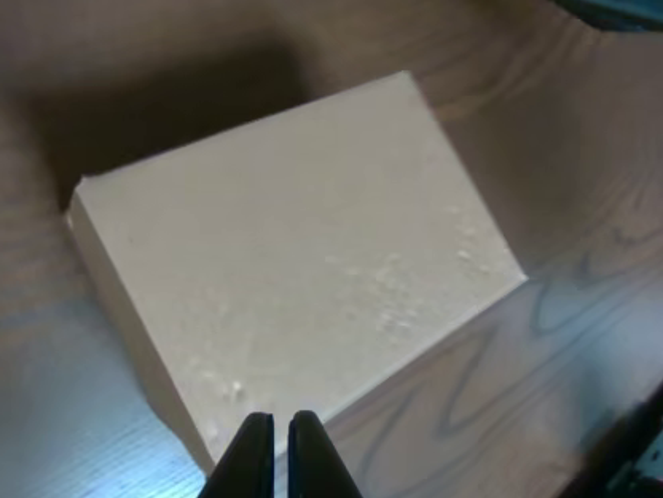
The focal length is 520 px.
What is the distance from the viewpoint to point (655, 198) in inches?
25.27

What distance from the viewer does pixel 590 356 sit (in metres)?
0.560

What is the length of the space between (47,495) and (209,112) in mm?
253

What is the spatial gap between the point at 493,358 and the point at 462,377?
1.60 inches

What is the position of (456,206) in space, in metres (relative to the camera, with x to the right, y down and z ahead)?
(0.073, -0.025, 0.317)

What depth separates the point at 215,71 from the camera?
34.3cm

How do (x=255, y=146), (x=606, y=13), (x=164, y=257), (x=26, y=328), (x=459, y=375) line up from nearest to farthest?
(x=606, y=13), (x=164, y=257), (x=255, y=146), (x=26, y=328), (x=459, y=375)

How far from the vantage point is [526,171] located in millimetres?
515

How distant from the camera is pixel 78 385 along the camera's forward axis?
0.287 meters

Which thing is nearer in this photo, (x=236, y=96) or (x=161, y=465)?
(x=161, y=465)

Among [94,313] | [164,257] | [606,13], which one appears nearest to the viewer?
[606,13]

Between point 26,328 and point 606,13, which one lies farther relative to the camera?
point 26,328

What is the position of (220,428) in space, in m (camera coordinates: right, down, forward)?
(-0.050, 0.080, 0.226)

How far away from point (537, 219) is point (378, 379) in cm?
31.6

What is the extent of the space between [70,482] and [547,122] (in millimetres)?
514

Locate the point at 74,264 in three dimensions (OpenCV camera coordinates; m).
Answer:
(-0.151, 0.009, 0.288)

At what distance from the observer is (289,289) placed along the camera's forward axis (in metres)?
0.250

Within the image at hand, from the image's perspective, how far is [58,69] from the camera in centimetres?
28.8

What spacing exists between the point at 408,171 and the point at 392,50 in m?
0.178

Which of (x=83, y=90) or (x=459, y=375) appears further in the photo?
(x=459, y=375)

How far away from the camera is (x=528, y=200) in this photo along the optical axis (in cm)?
51.5

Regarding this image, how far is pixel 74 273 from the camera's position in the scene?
0.945 feet

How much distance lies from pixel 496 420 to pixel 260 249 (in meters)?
0.334
